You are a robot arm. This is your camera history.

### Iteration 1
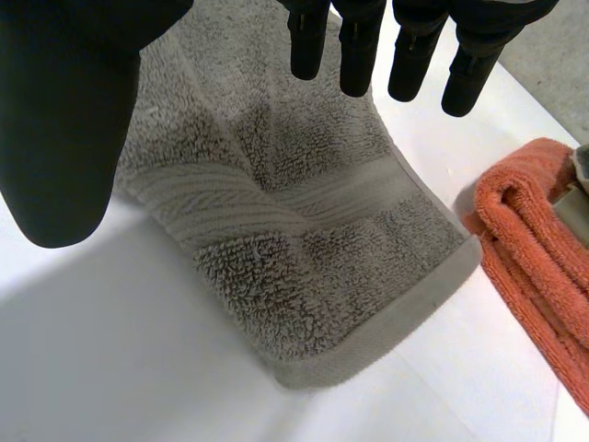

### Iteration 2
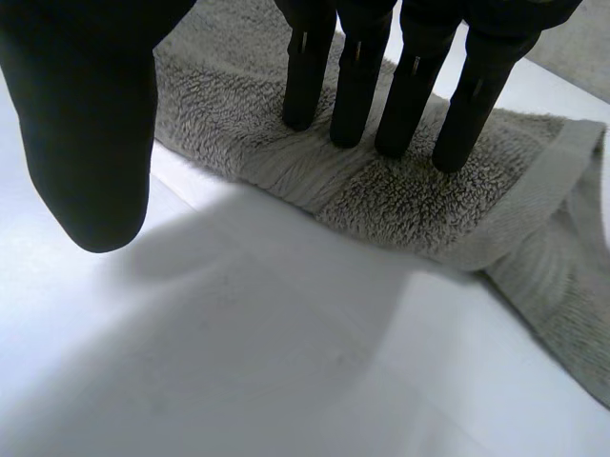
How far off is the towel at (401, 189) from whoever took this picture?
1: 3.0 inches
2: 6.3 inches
2
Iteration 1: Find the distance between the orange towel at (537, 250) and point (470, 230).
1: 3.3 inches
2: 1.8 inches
2
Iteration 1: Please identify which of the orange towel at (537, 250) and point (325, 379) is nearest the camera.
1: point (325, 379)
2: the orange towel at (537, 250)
1
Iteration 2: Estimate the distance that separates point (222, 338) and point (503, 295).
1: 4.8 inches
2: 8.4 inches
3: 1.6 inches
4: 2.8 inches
1
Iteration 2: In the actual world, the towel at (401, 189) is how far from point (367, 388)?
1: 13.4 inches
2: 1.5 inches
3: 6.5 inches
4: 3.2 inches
4
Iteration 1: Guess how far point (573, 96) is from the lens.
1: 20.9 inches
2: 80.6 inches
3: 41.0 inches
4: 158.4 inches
1
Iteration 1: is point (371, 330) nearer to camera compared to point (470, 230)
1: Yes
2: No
1
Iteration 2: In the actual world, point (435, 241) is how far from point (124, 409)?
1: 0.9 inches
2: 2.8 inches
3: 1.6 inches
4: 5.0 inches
4
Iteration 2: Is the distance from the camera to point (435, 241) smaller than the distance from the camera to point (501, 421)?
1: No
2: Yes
1
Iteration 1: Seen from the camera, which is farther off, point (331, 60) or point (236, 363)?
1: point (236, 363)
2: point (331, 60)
2
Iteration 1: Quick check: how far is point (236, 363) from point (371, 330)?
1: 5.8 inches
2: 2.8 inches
2
